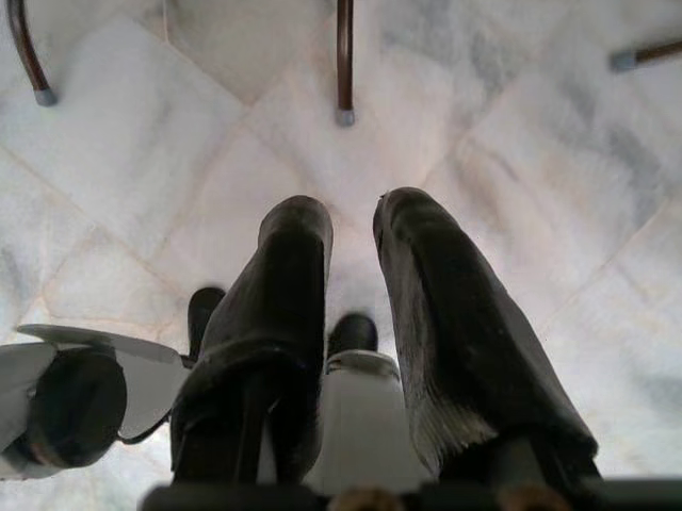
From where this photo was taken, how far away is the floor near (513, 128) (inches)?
25 in
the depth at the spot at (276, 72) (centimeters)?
65 cm
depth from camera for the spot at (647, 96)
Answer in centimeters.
64 cm
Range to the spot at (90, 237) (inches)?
26 in
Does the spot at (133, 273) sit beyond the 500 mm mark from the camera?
yes
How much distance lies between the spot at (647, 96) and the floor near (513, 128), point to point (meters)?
0.21 m
